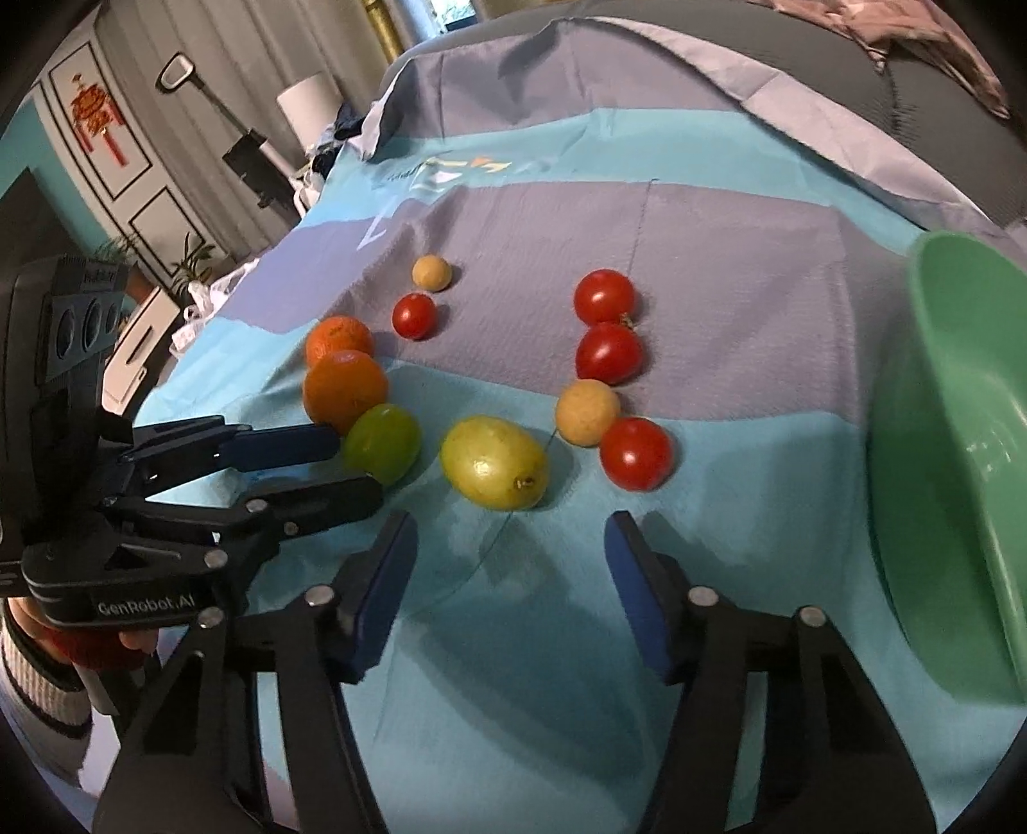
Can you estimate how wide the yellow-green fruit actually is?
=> Best guess: 4.4 centimeters.
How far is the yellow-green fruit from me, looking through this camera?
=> Roughly 13.6 centimeters.
